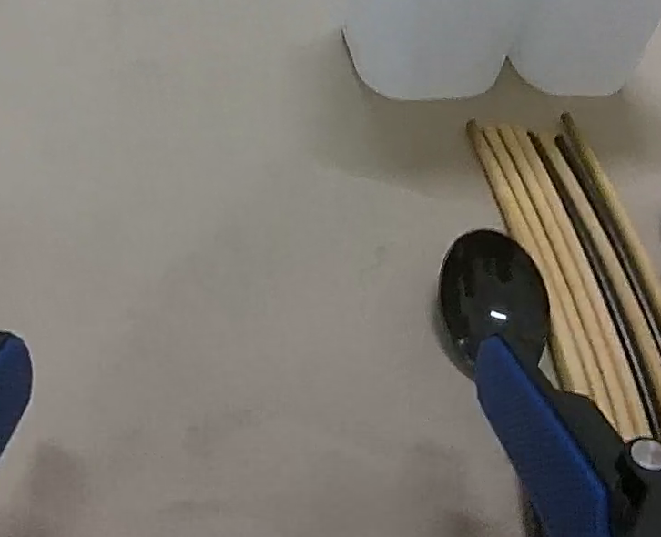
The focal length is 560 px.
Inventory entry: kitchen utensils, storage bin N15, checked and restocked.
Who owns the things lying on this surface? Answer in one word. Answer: Unknown
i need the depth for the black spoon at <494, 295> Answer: 16.1 cm
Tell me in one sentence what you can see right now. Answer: My blue and black gripper is over a beige surface, near a black spoon and a row of light wooden and dark chopsticks, with two white rounded objects at the top.
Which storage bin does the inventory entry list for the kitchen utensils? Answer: Bin N15
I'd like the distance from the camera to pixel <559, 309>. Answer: 16.8 cm
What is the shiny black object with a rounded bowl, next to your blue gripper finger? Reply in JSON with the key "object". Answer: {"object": "spoon"}
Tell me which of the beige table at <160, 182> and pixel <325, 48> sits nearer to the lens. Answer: the beige table at <160, 182>
